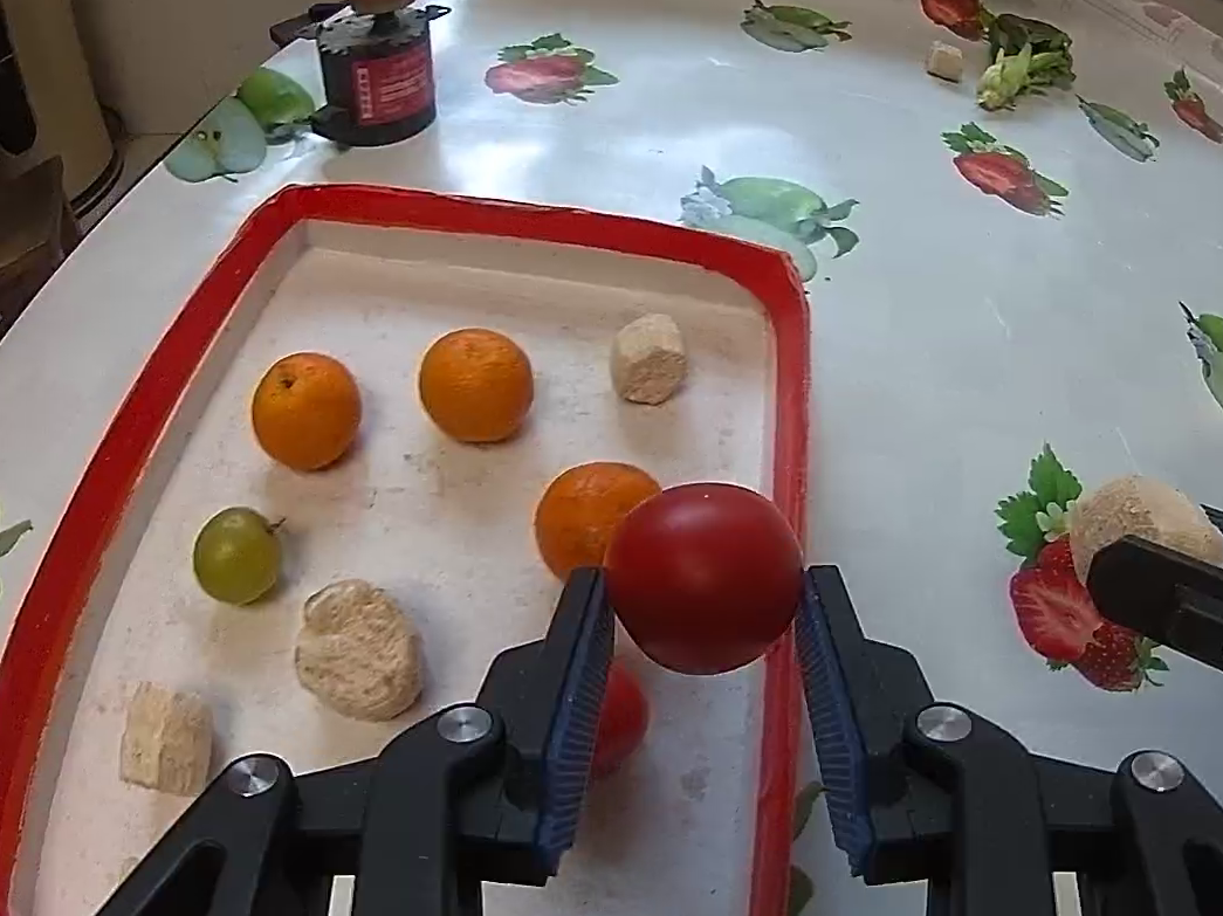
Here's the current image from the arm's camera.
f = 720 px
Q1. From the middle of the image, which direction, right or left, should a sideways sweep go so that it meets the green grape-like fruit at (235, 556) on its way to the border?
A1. left

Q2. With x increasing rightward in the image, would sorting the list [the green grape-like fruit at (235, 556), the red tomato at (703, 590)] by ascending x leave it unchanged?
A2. yes

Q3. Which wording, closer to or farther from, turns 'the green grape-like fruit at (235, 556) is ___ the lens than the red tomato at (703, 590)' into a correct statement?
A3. farther from

